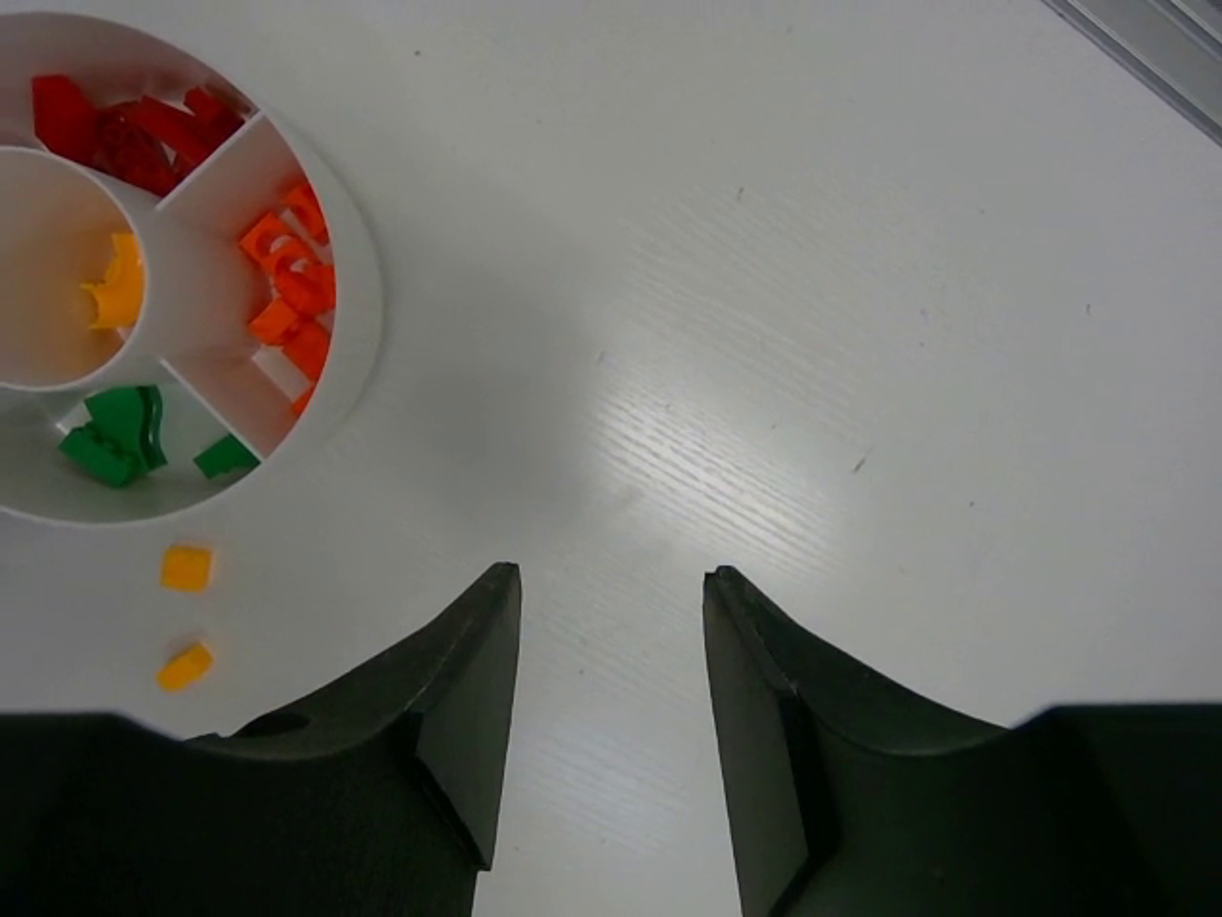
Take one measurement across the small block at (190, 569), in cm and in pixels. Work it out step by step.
Real size ≈ 1.9 cm
Endpoints: (163, 569), (210, 569)
Size in pixels = 210 − 163 = 47 px
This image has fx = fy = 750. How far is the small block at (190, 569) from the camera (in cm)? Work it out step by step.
Depth = focal length × real size / size in pixels = 750 × 1.9 / 47 = 30.3 cm
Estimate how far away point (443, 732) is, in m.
0.082
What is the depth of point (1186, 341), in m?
0.359
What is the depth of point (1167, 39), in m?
0.334
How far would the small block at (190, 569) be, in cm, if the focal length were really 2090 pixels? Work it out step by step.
Depth = focal length × real size / size in pixels = 2090 × 1.9 / 47 = 84.5 cm
